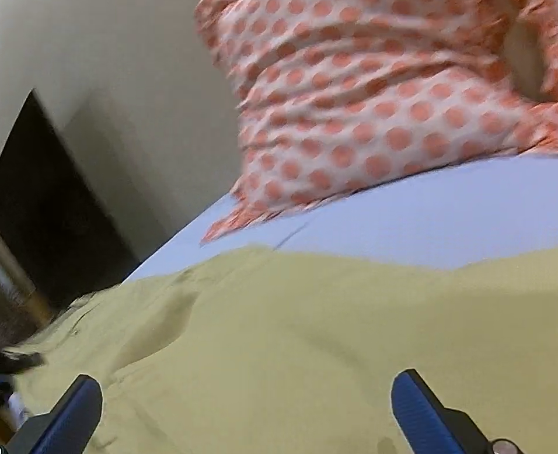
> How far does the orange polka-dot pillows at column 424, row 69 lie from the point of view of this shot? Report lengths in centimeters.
37.6 centimeters
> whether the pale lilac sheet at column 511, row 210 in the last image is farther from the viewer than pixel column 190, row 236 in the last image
No
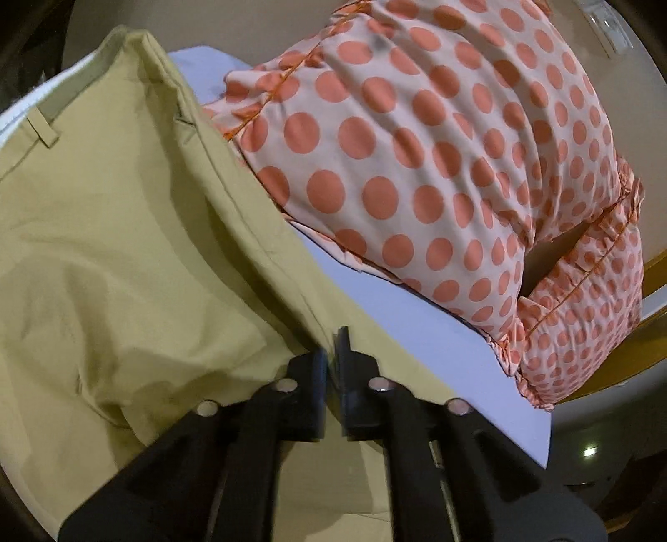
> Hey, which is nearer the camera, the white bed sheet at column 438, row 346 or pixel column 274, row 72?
Pixel column 274, row 72
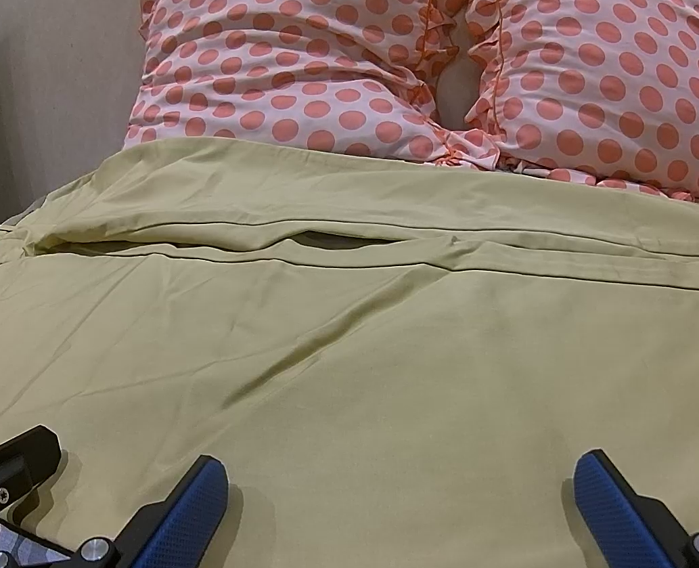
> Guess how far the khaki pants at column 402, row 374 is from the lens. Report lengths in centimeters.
12.9 centimeters
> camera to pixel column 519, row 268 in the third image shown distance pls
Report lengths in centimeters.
17.3 centimeters
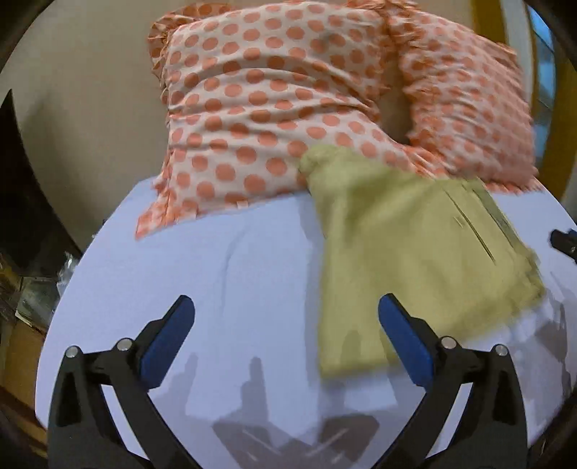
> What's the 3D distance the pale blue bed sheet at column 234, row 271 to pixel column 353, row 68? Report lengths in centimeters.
38.1 centimeters
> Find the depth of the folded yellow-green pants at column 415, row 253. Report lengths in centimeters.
18.6 centimeters
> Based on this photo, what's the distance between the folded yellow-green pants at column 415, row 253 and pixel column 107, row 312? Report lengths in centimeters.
35.5 centimeters
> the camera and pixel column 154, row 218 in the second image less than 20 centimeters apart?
Yes
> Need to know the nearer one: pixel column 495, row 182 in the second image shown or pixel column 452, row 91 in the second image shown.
Pixel column 452, row 91 in the second image shown
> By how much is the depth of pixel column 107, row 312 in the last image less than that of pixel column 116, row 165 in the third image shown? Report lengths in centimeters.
16.8 centimeters
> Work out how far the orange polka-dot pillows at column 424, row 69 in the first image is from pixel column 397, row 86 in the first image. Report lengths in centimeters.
4.1 centimeters
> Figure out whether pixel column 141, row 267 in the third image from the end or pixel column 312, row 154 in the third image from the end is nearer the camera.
Pixel column 141, row 267 in the third image from the end
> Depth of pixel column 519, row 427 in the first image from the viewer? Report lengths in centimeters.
10.4 centimeters
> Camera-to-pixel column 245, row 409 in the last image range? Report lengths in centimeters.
13.1 centimeters
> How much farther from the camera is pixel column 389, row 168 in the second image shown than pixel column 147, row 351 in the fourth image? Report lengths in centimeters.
10.6 centimeters
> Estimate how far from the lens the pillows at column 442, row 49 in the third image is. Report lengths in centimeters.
38.2 centimeters
